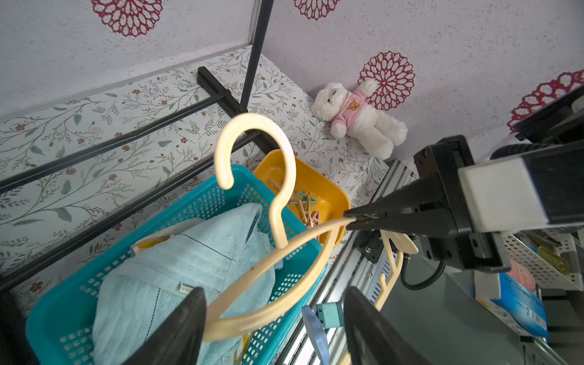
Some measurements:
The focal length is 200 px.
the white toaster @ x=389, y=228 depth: no white toaster in this image
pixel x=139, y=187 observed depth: 43.6 cm
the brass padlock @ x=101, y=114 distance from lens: not found
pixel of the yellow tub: x=335, y=196
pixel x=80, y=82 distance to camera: 50.7 cm
